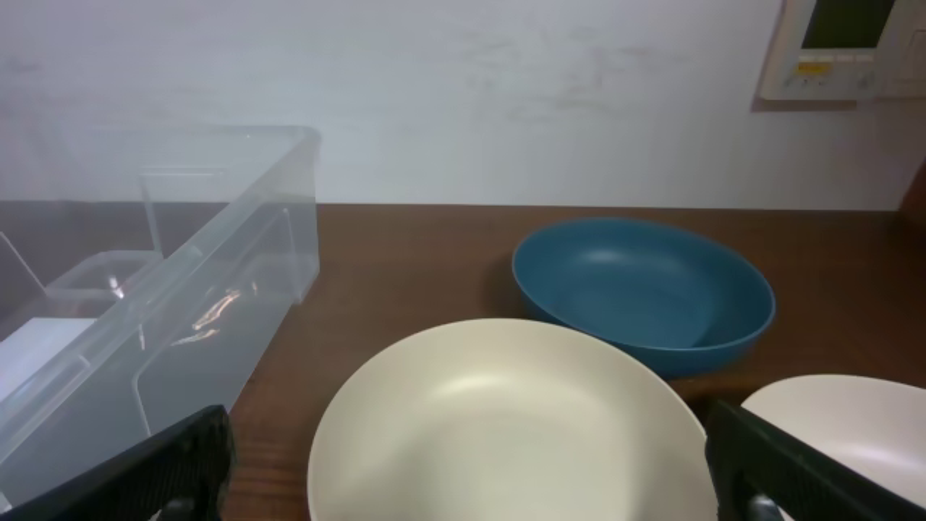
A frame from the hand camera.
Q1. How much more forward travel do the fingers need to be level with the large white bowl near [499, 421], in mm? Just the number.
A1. 160

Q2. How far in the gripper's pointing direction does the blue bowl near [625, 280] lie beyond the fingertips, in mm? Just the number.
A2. 336

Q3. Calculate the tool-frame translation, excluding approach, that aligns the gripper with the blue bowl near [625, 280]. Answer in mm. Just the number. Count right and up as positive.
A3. +160, -137

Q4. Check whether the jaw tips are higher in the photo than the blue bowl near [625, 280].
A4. No

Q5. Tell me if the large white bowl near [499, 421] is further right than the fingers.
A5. Yes

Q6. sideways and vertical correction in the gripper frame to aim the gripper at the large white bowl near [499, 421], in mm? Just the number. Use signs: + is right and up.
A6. +25, -150

